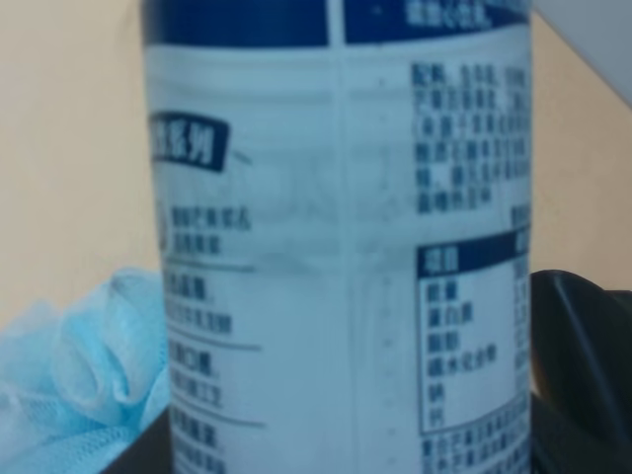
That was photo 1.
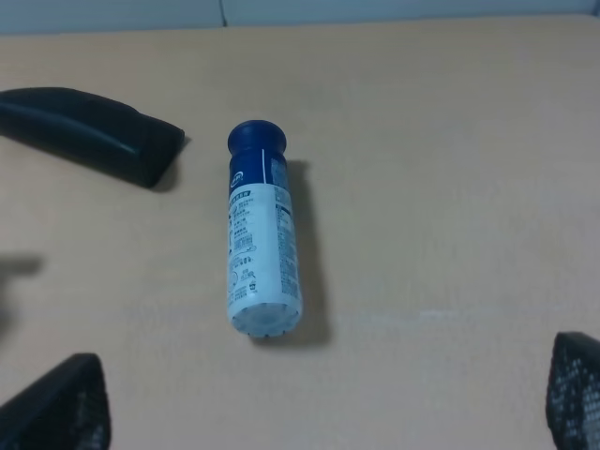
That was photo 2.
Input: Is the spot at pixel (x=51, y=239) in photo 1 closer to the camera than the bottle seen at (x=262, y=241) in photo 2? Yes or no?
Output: yes
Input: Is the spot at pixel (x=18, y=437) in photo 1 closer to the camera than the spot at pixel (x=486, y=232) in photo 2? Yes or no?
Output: yes
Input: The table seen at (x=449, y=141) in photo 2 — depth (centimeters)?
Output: 55 cm
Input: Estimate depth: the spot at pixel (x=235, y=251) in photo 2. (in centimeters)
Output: 39 cm
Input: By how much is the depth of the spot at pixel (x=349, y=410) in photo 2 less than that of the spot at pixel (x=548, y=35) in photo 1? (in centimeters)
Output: 8 cm
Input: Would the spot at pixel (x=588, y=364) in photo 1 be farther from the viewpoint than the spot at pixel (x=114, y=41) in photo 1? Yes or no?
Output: no
